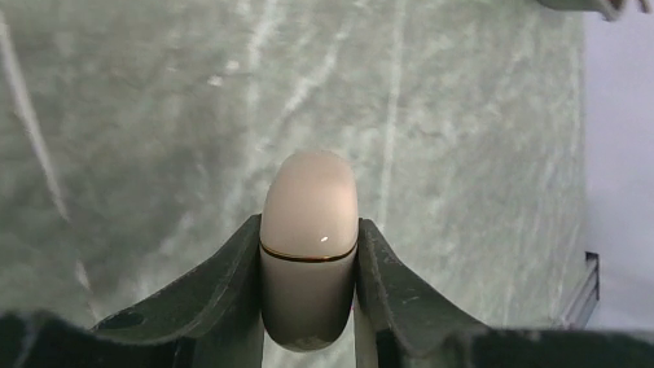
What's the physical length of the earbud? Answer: Roughly 4.7 cm.
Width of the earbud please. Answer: About 2.1 cm across.
